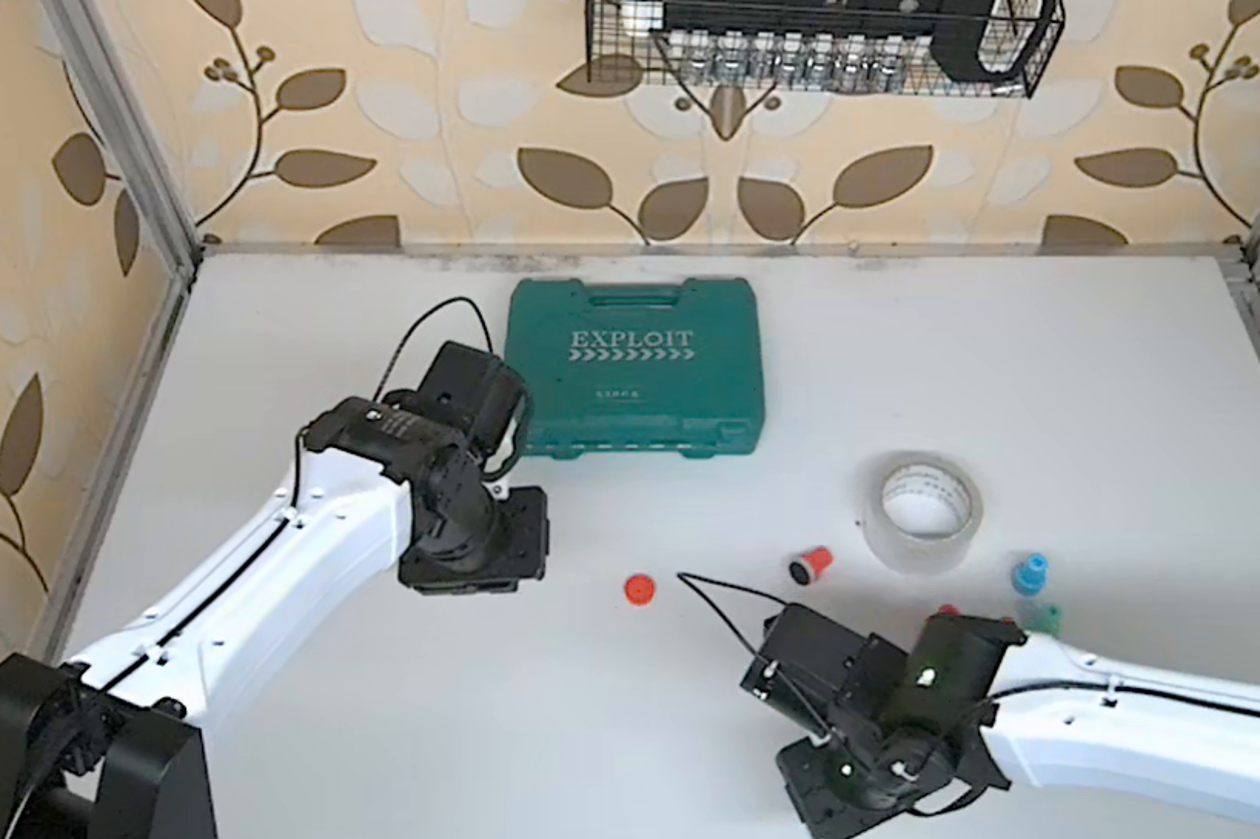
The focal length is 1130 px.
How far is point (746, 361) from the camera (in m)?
1.10
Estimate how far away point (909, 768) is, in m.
0.58
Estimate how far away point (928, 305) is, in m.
1.17
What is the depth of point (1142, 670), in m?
0.54
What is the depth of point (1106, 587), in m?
0.97
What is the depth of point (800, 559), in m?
0.97
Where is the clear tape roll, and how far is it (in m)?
(924, 513), 1.016 m
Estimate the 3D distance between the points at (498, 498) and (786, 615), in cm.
23.0
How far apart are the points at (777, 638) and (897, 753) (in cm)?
9.5
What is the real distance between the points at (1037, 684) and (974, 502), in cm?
43.3
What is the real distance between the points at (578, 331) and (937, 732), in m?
0.60
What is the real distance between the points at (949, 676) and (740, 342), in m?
0.56
